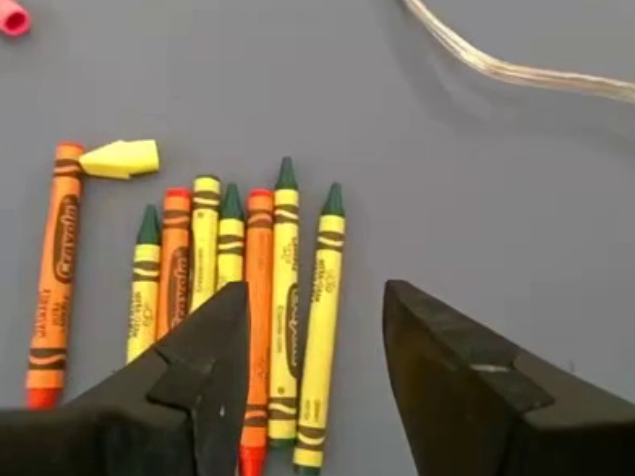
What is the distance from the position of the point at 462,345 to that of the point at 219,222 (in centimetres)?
11.4

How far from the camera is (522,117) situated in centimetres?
21.0

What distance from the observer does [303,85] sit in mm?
199

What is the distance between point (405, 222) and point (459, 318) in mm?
104

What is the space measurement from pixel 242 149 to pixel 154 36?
57 mm

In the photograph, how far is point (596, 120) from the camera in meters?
0.215

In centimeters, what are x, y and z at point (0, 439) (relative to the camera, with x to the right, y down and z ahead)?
(-2.1, 1.4, 3.4)

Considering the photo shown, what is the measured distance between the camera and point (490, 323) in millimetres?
185

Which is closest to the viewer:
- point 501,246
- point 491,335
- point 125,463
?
point 125,463

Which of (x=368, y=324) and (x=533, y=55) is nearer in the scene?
(x=368, y=324)

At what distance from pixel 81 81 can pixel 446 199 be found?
139mm

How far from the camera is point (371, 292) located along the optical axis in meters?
0.181

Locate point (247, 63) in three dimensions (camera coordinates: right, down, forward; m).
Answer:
(-0.027, -0.066, 0.197)

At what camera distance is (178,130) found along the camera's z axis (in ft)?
0.606

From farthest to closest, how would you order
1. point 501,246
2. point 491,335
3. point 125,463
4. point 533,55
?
point 533,55, point 501,246, point 491,335, point 125,463

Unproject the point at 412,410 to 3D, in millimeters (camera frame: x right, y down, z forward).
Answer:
(16, 30, 94)

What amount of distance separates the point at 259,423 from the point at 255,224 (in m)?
0.063

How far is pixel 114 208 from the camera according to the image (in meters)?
0.173

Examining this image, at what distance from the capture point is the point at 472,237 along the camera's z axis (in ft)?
0.631

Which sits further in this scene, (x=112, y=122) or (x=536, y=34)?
(x=536, y=34)

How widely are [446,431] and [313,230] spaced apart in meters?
0.109

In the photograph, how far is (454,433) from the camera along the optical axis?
78 mm

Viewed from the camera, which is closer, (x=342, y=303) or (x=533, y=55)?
(x=342, y=303)
